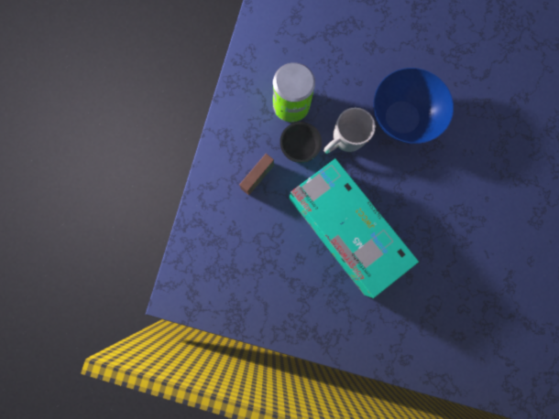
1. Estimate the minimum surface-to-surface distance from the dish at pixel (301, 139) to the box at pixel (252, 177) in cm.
2.6 cm
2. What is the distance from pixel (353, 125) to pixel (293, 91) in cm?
16.7 cm
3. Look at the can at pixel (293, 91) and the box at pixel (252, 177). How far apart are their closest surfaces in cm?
8.7 cm
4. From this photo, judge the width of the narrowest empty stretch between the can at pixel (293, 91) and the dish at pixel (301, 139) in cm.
0.8 cm
